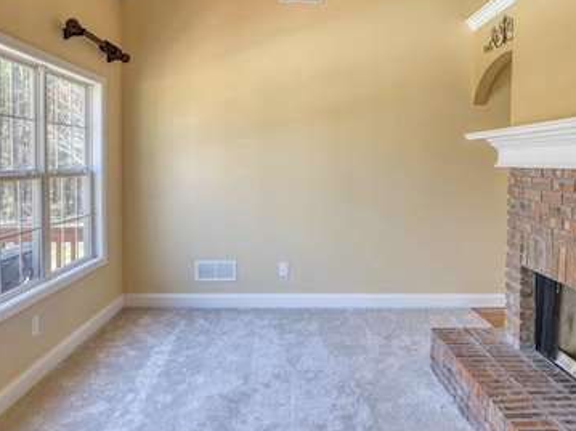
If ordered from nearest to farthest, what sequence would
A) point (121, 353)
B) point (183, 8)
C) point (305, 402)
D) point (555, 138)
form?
1. point (555, 138)
2. point (305, 402)
3. point (121, 353)
4. point (183, 8)

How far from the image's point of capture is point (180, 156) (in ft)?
13.8

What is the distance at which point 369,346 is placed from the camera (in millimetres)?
3445

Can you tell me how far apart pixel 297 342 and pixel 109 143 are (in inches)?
94.4

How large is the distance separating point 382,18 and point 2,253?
3591 mm

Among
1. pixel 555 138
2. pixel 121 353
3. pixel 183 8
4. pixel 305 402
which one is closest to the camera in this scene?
pixel 555 138

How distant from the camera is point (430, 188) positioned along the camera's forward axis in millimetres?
4187

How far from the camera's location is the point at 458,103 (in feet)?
13.3

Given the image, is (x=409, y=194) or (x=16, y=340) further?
(x=409, y=194)

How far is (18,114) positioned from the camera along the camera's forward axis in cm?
277

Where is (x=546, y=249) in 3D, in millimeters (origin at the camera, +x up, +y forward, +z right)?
(-176, 2401, 1444)

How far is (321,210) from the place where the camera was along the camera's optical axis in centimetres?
424

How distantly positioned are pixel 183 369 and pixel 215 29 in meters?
2.95

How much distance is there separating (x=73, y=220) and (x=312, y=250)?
2.12 m

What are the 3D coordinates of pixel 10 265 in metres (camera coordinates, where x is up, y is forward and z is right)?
(-0.29, 2.79, -1.72)

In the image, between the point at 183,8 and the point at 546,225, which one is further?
the point at 183,8

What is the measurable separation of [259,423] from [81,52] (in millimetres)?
2945

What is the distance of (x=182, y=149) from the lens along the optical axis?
419 centimetres

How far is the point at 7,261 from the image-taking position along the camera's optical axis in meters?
2.76

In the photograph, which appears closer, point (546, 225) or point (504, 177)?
point (546, 225)

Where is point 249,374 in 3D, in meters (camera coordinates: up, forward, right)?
(-1.04, 3.03, -0.25)

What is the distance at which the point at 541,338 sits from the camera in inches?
105

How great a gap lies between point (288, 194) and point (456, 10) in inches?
94.5
